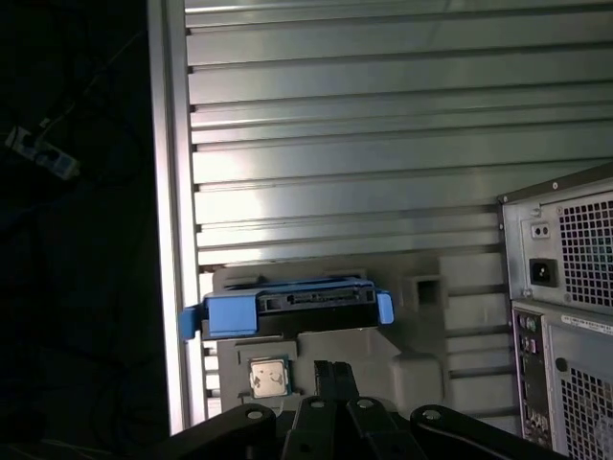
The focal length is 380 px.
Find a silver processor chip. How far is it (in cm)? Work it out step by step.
Pixel: (269, 377)
Endpoints: (249, 379), (291, 374)
Apparent size = sqrt((291 - 249)^2 + (379 - 374)^2) = 42 px
Real size: about 3.8 cm
Depth = focal length * real size / apparent size = 380 * 3.8 / 42 = 34.4 cm
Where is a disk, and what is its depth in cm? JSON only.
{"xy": [288, 309], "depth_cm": 21.3}
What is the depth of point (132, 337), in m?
1.169
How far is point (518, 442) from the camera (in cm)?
9.1
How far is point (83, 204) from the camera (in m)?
1.184
